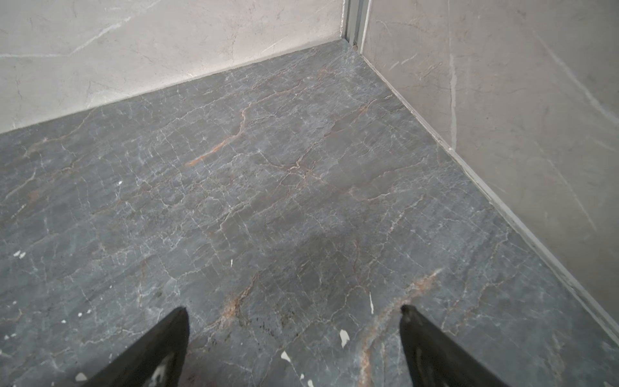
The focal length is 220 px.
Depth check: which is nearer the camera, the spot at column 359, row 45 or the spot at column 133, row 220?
the spot at column 133, row 220
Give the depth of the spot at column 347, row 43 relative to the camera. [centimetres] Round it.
38cm
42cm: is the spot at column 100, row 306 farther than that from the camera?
no
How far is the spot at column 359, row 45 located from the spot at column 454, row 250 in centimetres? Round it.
39cm
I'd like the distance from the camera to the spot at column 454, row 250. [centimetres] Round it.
20cm
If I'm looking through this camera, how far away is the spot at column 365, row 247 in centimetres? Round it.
21cm
